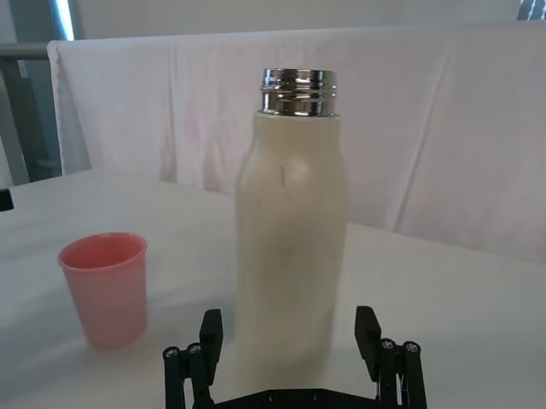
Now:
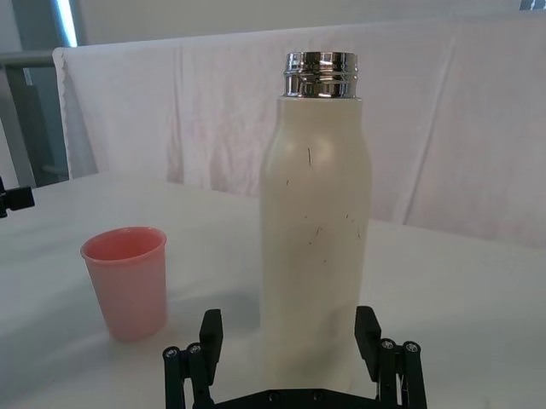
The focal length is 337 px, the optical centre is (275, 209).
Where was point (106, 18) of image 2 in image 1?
[103, 11]
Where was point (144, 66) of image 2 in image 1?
[139, 62]
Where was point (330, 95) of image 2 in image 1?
[307, 113]
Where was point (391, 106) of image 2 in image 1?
[384, 112]
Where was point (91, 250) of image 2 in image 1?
[69, 257]
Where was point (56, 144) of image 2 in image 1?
[50, 138]
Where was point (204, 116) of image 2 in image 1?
[198, 115]
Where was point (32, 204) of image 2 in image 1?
[11, 208]
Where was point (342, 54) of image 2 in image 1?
[320, 72]
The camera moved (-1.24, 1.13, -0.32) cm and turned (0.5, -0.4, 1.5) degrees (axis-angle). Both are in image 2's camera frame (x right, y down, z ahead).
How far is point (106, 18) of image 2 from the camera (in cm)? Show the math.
Match in image 1: (103, 11)
Lens distortion: small
Corrected for the turn = (103, 11) rotated by (-0.5, 0.4, -1.5) degrees = (102, 20)
Disparity in x = 102 - 106 = -4 px, too small to triangulate
Estimated depth ~ 109.2 cm
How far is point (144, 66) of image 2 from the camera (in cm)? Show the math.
Match in image 1: (139, 62)
Lens distortion: small
Corrected for the turn = (139, 62) rotated by (-0.5, 0.4, -1.5) degrees = (138, 69)
Disparity in x = 138 - 144 = -6 px, too small to triangulate
Estimated depth ~ 75.9 cm
